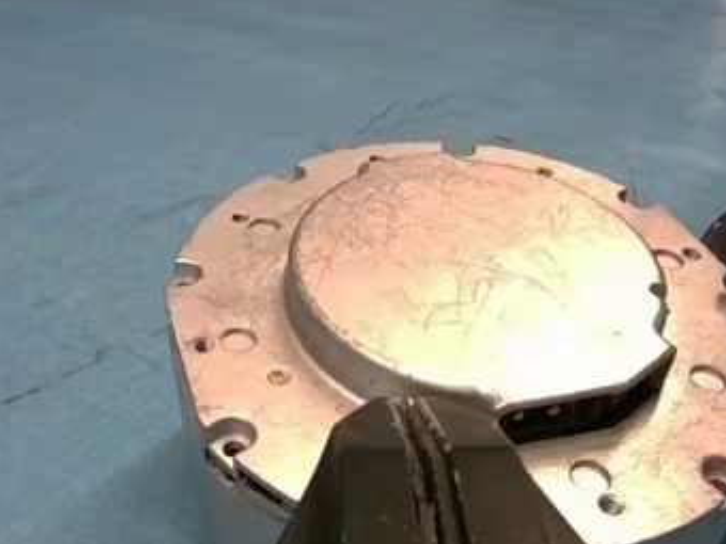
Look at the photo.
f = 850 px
Distance of the spot at x=253, y=218 from camera < 6 cm? Answer yes or no.
=> No.
Find the real distance, not the image one, between the spot at x=492, y=105 and the spot at x=291, y=408. Measure in cm. Leave out the unit.
=> 21.2
Give me the range from the camera to the spot at x=314, y=365. Measure in cm. Leave out the unit.
=> 11.8
Along the viewing direction, how far away is the spot at x=492, y=105? Measure in cm. Leave out the unit.
=> 30.2
